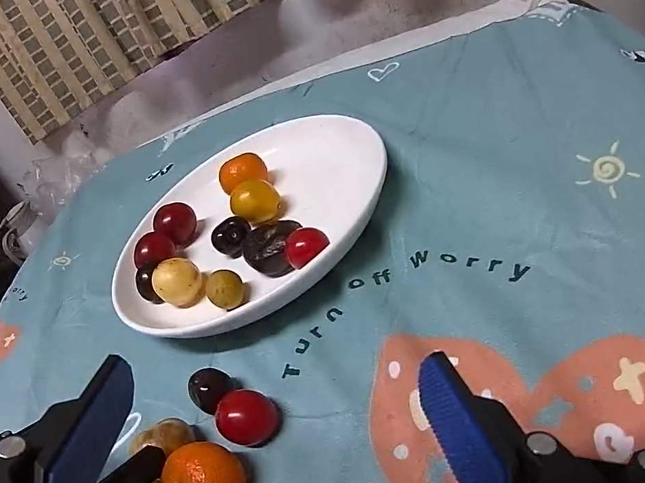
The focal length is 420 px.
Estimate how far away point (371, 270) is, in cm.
26.1
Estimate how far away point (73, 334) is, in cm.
39.2
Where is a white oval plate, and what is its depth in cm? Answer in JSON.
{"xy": [327, 162], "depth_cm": 37.1}
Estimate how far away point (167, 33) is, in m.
0.906
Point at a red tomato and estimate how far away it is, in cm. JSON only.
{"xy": [305, 243], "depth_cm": 25.8}
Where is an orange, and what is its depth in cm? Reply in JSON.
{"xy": [202, 475], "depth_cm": 17.8}
